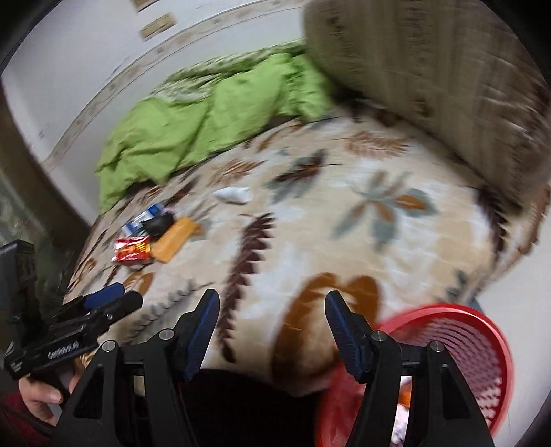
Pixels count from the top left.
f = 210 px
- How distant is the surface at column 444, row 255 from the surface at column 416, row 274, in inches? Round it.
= 2
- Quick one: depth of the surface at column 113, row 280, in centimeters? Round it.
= 40
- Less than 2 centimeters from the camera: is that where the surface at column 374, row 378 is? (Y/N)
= N.
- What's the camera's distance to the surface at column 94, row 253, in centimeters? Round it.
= 57
